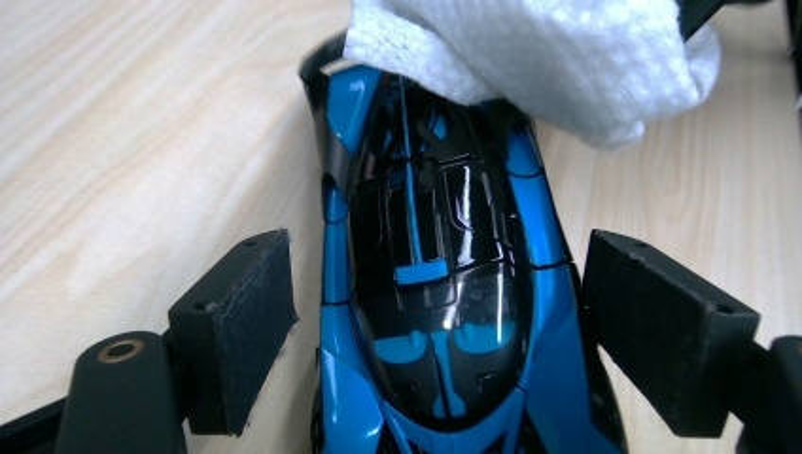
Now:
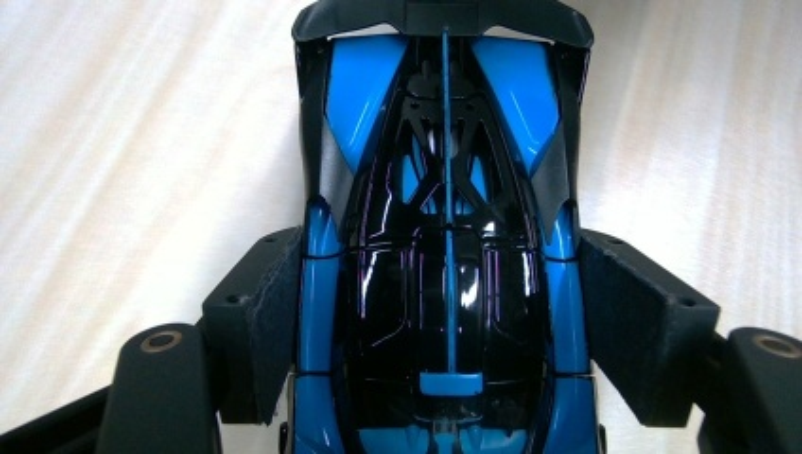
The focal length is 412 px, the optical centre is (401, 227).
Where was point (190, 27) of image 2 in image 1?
[179, 18]
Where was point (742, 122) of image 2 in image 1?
[606, 164]
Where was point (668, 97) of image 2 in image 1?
[559, 139]
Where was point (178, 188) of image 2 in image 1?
[145, 141]
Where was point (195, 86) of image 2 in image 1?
[177, 63]
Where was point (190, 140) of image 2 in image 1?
[164, 104]
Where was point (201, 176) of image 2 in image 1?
[170, 135]
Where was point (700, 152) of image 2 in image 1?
[580, 179]
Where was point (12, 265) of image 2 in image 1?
out of view
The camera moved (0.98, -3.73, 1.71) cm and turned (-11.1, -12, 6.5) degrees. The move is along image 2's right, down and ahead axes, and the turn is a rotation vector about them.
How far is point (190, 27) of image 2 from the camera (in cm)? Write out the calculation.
Match in image 1: (179, 18)
Lens distortion: small
Corrected for the turn = (179, 18) rotated by (11.1, 12, -6.5) degrees = (236, -44)
Shift in y = -44 - 27 = -71 px
Pixels from centre = -44 - 227 = -271 px
Depth = (focal length * move down - pixels from centre * move ahead) / shift = (412 * (-3.73) - (-271) * 1.71) / (-71) = (-1536.76 - (-463.41)) / (-71) = -1073.35 / (-71) = 15.1 cm
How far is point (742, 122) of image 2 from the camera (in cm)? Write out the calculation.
Match in image 1: (606, 164)
Lens distortion: small
Corrected for the turn = (606, 164) rotated by (11.1, 12, -6.5) degrees = (730, 28)
Shift in y = 28 - 122 = -94 px
Pixels from centre = 28 - 227 = -199 px
Depth = (focal length * move down - pixels from centre * move ahead) / shift = (412 * (-3.73) - (-199) * 1.71) / (-94) = (-1536.76 - (-340.29)) / (-94) = -1196.47 / (-94) = 12.7 cm
